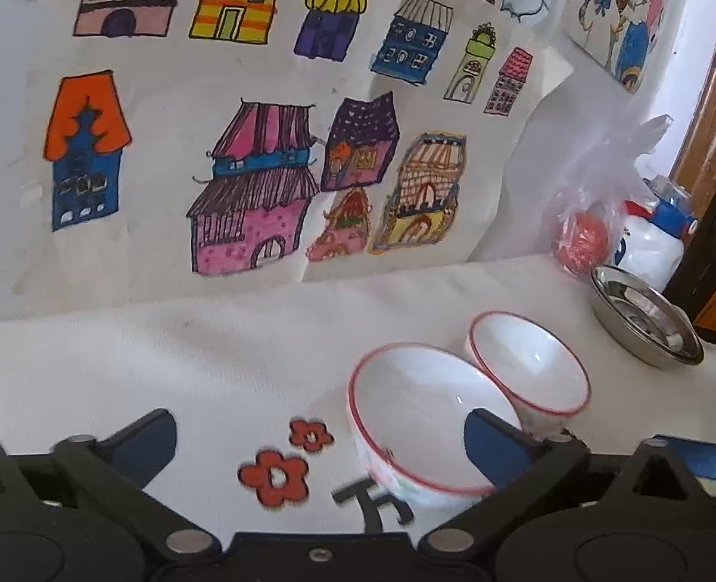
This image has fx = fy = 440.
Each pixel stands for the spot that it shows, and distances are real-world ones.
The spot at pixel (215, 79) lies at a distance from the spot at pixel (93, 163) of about seven centimetres.
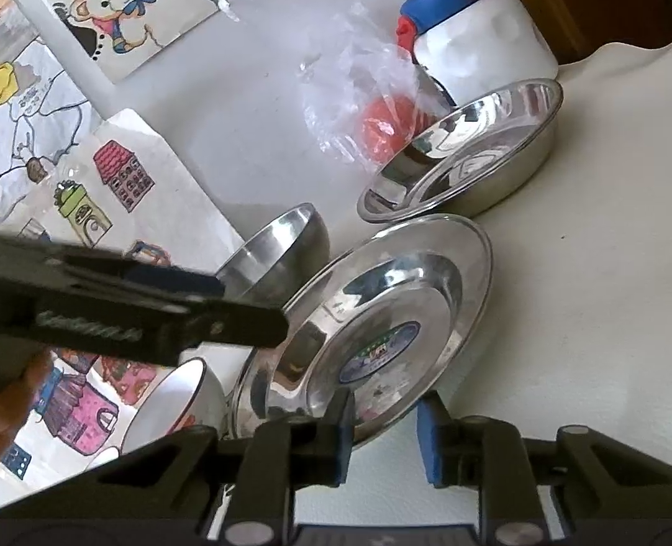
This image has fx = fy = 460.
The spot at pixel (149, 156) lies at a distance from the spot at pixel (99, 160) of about five centimetres.
